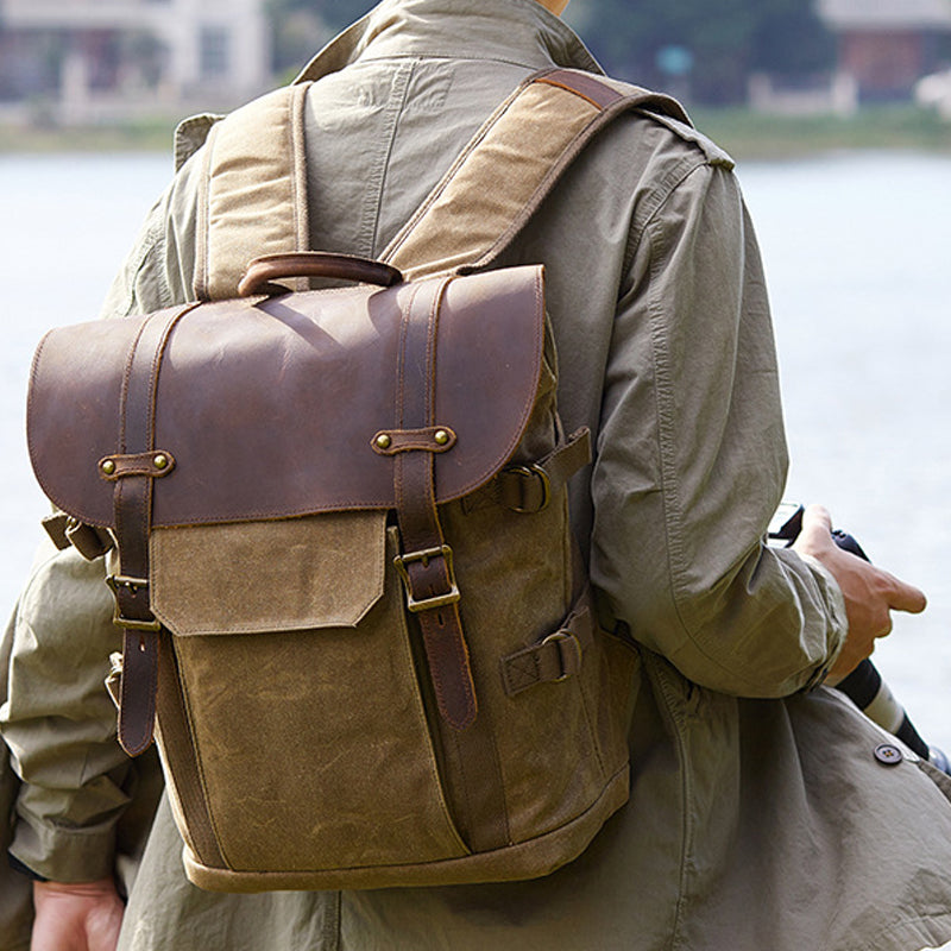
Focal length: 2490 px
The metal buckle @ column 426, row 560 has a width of 0.04 metres.
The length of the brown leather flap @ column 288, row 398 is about 0.32 metres.
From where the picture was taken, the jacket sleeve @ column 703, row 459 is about 1.62 metres away.
